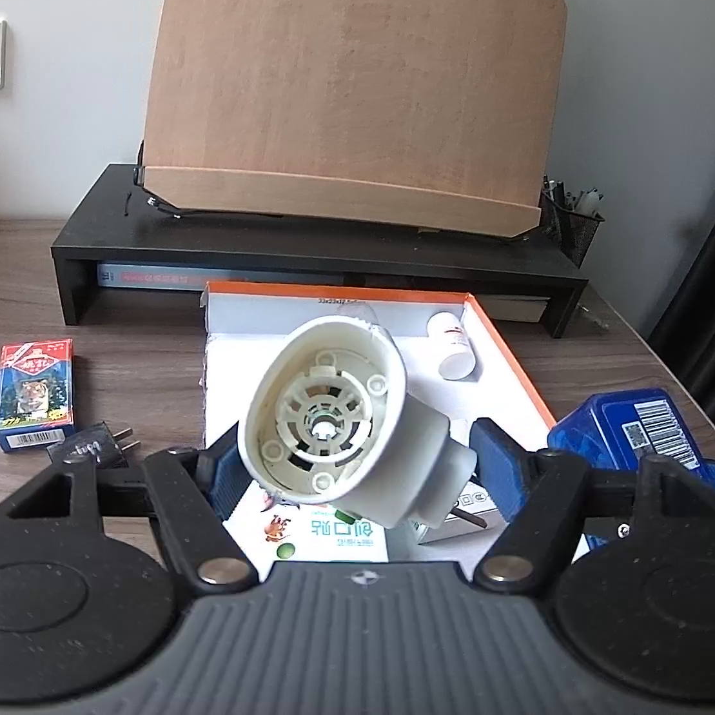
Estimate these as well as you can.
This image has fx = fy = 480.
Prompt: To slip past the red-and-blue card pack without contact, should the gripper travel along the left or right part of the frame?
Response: Right

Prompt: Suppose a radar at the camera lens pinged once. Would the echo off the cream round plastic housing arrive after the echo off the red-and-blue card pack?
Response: No

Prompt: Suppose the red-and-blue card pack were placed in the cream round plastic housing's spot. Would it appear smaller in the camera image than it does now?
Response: No

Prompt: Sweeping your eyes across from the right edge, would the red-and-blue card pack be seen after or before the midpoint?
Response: After

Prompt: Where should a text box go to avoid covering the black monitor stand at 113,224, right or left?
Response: Right

